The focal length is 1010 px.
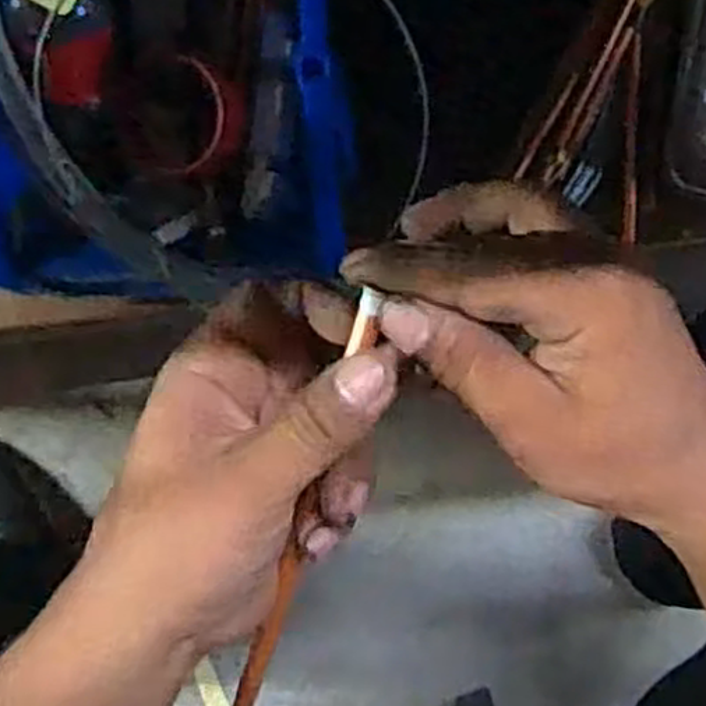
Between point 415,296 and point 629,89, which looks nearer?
point 415,296

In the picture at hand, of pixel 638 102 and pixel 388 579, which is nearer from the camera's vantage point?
pixel 638 102

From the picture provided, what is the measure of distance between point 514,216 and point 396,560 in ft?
1.933

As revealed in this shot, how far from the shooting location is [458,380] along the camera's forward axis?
12.17 inches

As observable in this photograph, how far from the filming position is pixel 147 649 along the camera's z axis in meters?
0.316

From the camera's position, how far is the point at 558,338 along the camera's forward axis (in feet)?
0.976

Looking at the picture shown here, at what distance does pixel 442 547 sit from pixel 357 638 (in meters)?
0.107

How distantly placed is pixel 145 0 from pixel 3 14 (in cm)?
10.4

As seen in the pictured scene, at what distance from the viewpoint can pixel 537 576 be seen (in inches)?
34.46

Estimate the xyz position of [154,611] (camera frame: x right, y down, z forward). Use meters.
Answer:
(-0.059, 0.078, 0.310)

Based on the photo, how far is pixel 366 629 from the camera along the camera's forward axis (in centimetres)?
88.2

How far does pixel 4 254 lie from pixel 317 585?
0.425 metres

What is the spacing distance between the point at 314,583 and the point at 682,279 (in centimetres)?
41.3

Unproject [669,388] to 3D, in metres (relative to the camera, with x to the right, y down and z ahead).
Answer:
(0.096, 0.011, 0.297)

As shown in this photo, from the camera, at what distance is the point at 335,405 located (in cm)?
30.1

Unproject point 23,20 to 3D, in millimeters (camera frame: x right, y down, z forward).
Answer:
(-165, -168, 537)

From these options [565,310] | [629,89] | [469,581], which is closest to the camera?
[565,310]

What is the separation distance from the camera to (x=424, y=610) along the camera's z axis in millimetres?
883

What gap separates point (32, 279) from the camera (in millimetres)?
604

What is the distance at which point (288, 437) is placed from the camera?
0.301 m

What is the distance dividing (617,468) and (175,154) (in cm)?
40.2

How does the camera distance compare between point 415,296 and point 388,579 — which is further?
point 388,579

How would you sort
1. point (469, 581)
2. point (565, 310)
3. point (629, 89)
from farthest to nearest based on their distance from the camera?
point (469, 581) > point (629, 89) > point (565, 310)
